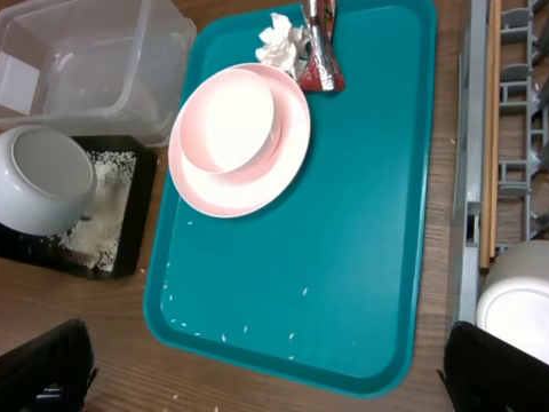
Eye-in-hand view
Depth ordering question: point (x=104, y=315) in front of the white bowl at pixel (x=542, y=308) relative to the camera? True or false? False.
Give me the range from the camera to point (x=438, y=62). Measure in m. 0.368 m.
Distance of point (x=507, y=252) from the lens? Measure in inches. 10.8 in.
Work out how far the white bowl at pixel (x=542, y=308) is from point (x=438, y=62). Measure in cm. 25.8 cm.
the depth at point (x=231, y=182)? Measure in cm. 42.0 cm.
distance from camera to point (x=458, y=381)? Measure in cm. 9.0 cm.
